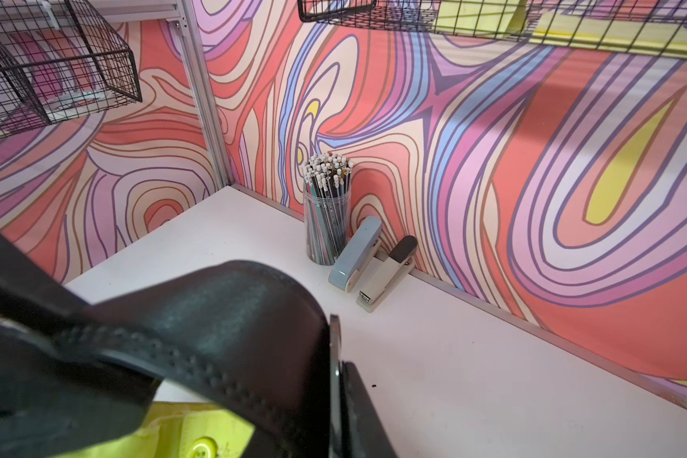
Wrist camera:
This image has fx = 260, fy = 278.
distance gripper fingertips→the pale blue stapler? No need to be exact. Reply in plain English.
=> Around 373 mm to the pale blue stapler.
